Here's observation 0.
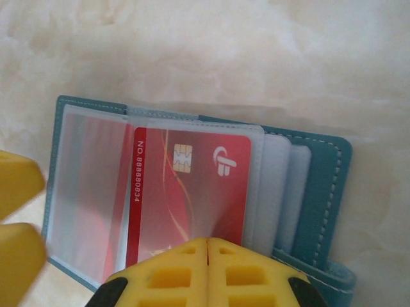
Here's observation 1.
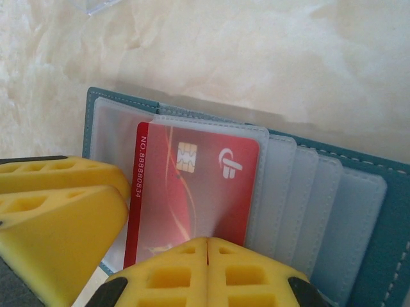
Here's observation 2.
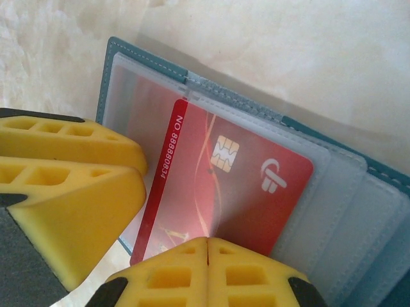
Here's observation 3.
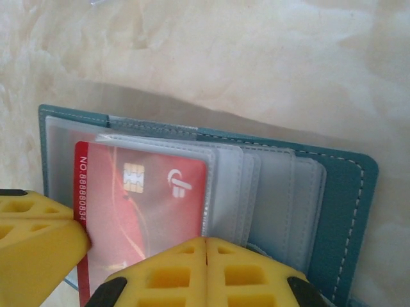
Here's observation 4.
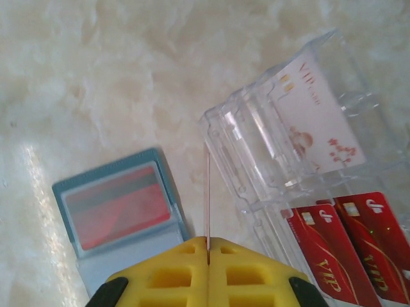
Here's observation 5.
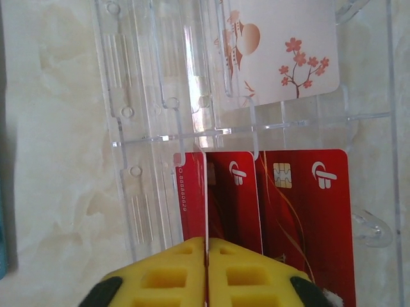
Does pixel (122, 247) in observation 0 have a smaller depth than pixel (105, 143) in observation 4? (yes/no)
yes
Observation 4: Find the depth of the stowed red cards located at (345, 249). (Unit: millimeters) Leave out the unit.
187
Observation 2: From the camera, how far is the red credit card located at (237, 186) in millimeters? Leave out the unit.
83
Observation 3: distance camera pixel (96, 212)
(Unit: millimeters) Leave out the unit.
102
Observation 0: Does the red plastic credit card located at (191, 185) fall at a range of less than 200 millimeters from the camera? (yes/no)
yes
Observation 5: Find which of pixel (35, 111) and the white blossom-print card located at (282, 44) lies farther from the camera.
pixel (35, 111)
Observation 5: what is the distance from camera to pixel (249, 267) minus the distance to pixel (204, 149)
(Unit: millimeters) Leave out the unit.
-101
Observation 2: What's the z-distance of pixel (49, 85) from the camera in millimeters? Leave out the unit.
203
